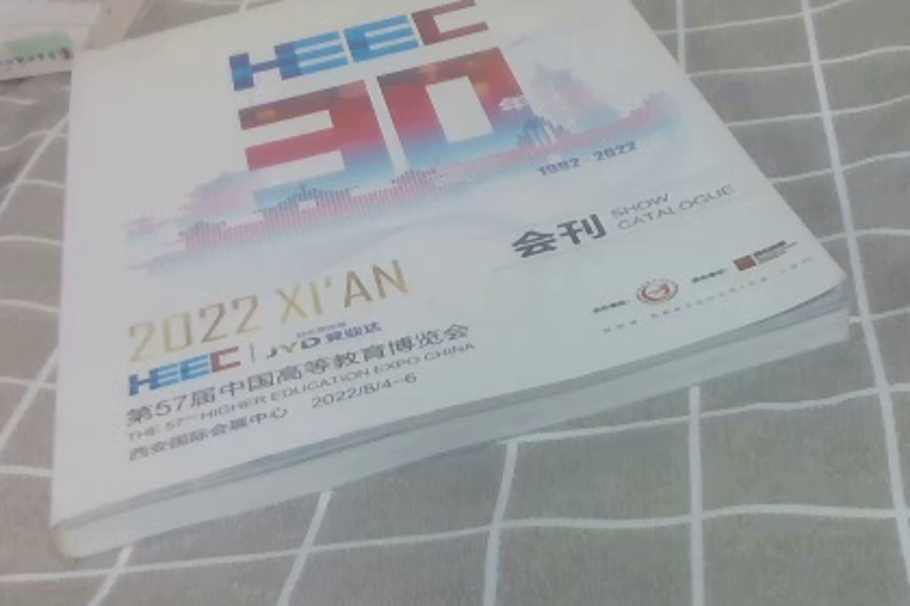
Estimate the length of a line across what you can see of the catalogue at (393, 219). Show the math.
Physical span ≈ 21.0 cm
Endpoints: (60, 311), (727, 128)
Span in pixels = sqrt((727 - 60)^2 + (311 - 128)^2) = 692 px
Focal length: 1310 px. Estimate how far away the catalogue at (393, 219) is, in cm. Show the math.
Depth = focal length * physical span / span in pixels = 1310 * 21.0 / 692 = 39.8 cm
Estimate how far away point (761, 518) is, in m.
0.308
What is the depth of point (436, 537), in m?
0.320
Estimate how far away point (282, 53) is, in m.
0.490
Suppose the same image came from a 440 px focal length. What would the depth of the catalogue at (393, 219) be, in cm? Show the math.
Depth = focal length * physical span / span in pixels = 440 * 21.0 / 692 = 13.4 cm
